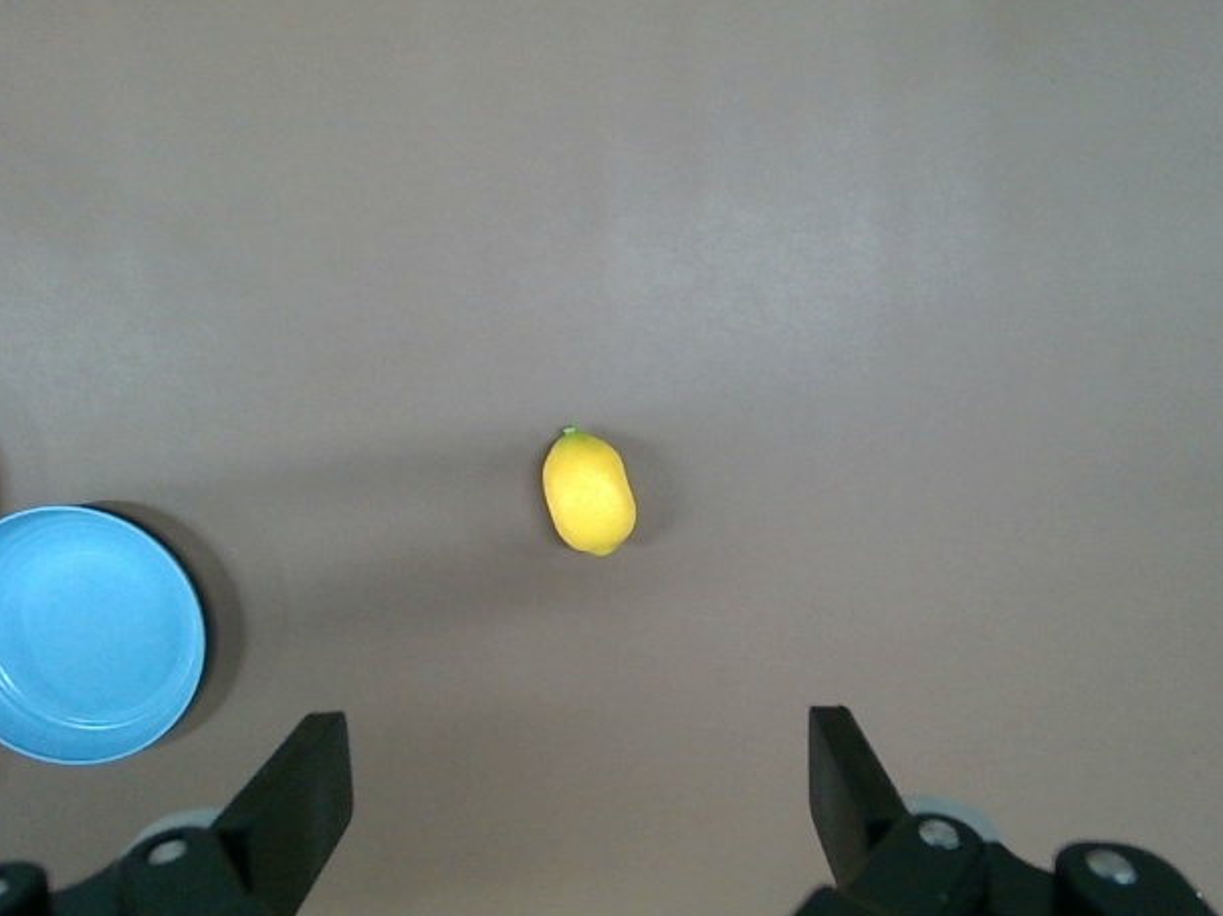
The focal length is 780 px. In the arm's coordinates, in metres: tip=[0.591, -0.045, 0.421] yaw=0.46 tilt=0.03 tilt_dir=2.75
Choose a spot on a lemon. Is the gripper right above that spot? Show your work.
Lemon: pixel (584, 477)
Going straight down, the gripper lands at: (623, 468)
Offset right in the picture ≈ -0.025 m
Offset up in the picture ≈ -0.002 m
Picture right, in the arm's axes = (cos(yaw), sin(yaw)) = (cos(0.46), sin(0.46)) = (0.896, 0.444)
Picture up, in the arm's axes = (-sin(yaw), cos(yaw)) = (-0.444, 0.896)
Move = offset right · picture right + offset up · picture up = -0.025 · (0.896, 0.444) + (-0.002) · (-0.444, 0.896) = (-0.022, -0.013) m
Target = tip + move = (0.591, -0.045) + (-0.022, -0.013) = (0.569, -0.058) m
Length of the move = √((-0.022)² + (-0.013)²) = 0.026 m
Lined up (within 0.02 m)? 0.026 ≥ 0.02, so no
